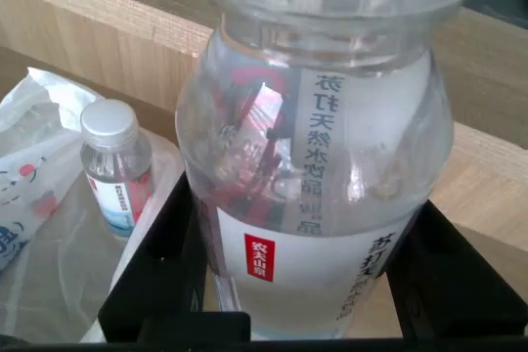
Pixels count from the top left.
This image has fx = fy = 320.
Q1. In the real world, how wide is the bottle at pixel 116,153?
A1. 5.7 centimeters.

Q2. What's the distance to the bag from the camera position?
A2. 34.8 centimeters.

